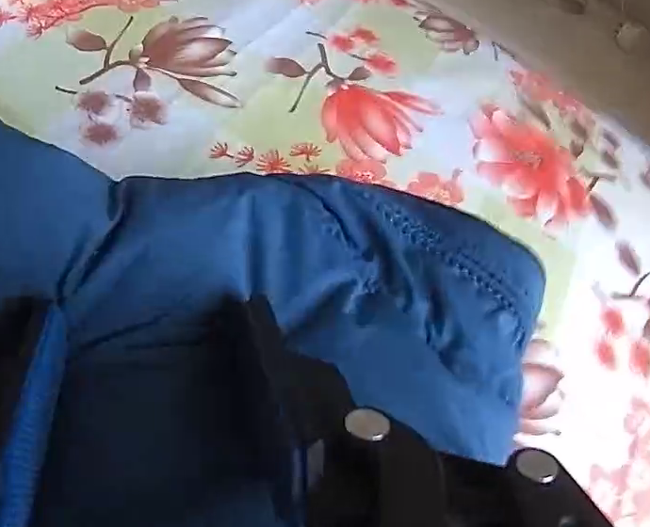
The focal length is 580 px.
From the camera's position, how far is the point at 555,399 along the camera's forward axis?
0.221 metres

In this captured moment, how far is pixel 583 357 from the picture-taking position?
0.774ft

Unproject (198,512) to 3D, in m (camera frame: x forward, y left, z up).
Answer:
(0.097, 0.020, -0.045)

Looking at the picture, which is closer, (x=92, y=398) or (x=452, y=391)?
(x=92, y=398)

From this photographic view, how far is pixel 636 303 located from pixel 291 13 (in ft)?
0.797

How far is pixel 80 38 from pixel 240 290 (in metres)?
0.202

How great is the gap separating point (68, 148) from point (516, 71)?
0.269 meters

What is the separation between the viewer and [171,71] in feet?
0.844

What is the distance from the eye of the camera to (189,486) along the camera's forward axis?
0.100 m

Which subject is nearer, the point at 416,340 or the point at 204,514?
the point at 204,514

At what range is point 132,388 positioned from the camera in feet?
0.358

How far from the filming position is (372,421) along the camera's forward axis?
82 millimetres

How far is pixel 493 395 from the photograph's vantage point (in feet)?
0.443

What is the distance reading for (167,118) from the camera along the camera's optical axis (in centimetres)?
24.0

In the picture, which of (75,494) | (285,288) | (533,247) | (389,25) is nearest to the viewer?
(75,494)

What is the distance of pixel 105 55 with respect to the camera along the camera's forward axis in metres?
0.252

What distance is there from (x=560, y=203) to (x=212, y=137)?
0.178 metres

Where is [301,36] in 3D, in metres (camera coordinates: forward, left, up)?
(0.301, 0.009, 0.122)

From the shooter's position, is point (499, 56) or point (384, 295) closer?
point (384, 295)

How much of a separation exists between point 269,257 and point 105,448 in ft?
0.177

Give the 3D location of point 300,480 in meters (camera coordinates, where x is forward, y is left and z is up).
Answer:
(0.074, 0.002, -0.029)

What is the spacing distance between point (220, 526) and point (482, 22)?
0.716 meters

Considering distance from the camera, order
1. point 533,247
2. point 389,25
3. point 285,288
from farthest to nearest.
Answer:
point 389,25, point 533,247, point 285,288
